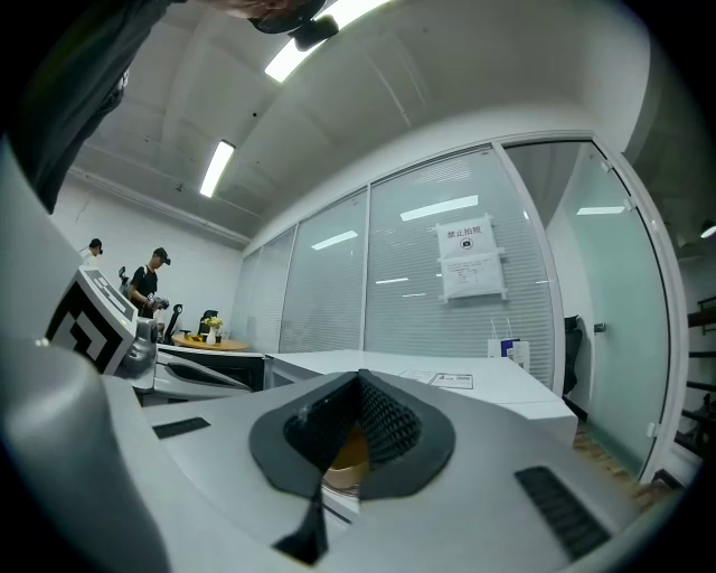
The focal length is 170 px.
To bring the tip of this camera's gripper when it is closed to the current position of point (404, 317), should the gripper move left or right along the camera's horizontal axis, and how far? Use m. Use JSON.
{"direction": "right", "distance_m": 0.269}

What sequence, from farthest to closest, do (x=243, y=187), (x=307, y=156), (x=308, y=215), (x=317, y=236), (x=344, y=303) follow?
1. (x=243, y=187)
2. (x=307, y=156)
3. (x=308, y=215)
4. (x=317, y=236)
5. (x=344, y=303)

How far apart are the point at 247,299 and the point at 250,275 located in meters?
0.43

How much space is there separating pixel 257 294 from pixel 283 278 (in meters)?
0.69

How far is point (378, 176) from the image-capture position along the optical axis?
1.34 meters

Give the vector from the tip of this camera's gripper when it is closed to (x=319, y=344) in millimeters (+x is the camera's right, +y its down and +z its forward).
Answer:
(-303, 388, 1173)

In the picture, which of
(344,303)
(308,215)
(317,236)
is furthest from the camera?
(308,215)

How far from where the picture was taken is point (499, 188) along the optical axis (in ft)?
2.52

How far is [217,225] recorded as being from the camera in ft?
8.21

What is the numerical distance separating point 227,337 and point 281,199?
2.72m

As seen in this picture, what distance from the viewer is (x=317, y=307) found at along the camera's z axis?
54.68 inches

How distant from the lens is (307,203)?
6.536ft

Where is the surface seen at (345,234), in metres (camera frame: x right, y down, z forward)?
(-0.117, -0.460, 1.413)

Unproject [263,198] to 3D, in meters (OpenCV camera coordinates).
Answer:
(-1.903, -1.789, 2.901)

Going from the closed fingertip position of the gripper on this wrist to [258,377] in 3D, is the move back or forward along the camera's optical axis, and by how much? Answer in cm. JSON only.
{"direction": "forward", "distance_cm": 16.1}

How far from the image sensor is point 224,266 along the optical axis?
111.38 inches

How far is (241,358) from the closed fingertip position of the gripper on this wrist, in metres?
0.26

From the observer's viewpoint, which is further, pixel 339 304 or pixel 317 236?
pixel 317 236

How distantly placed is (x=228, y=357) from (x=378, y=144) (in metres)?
2.15

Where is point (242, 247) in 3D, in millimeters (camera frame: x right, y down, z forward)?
(-2498, -863, 3172)

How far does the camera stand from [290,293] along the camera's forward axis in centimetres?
167.8

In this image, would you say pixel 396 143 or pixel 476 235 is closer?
pixel 476 235

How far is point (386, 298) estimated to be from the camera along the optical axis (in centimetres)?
104.2

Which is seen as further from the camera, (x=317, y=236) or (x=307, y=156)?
(x=307, y=156)

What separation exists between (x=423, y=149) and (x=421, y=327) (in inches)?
56.99

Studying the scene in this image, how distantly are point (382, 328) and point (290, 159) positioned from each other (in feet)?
9.35

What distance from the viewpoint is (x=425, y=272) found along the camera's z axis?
3.071 ft
